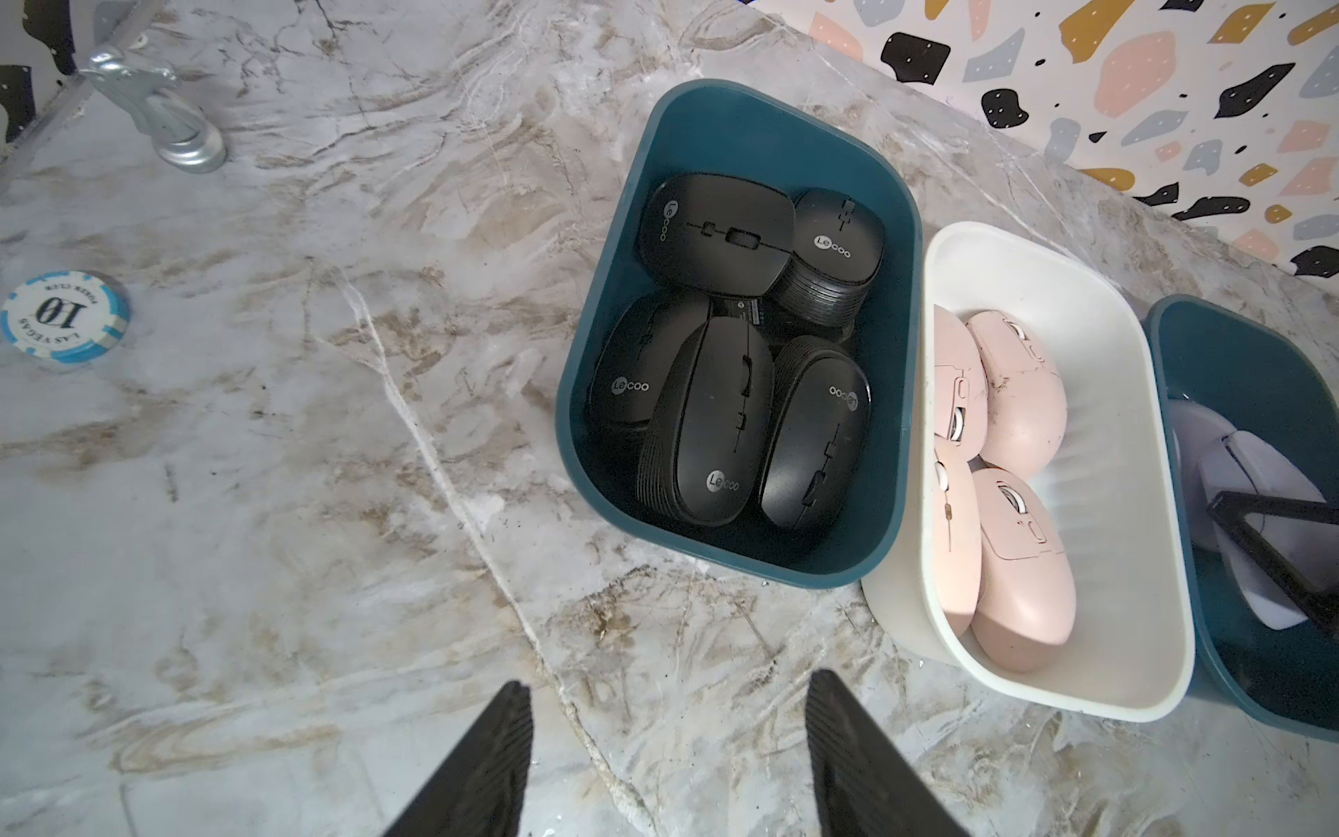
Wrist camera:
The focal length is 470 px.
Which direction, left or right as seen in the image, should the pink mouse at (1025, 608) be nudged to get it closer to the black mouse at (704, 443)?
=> left
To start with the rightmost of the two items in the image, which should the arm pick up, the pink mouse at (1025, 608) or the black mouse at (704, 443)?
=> the pink mouse
